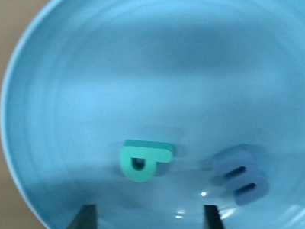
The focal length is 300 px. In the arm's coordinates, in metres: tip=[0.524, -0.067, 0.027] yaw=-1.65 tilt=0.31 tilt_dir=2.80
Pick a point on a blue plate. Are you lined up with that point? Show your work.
Blue plate: pixel (73, 20)
Spot straight below the gripper: (154, 190)
Error right in the picture: about -0.035 m
Error up in the picture: about 0.106 m
Picture right, in the arm's axes = (cos(yaw), sin(yaw)) = (cos(-1.65), sin(-1.65)) = (-0.079, -0.997)
Picture up, in the arm's axes = (-sin(yaw), cos(yaw)) = (0.997, -0.079)
Move = error right * picture right + error up * picture up = -0.035 * (-0.079, -0.997) + 0.106 * (0.997, -0.079) = (0.108, 0.027) m
Target = tip + move = (0.524, -0.067) + (0.108, 0.027) = (0.632, -0.040) m
Distance to move = sqrt(0.108^2 + 0.027^2) = 0.111 m
Lined up (within 0.02 m)? 0.111 >= 0.02, so no
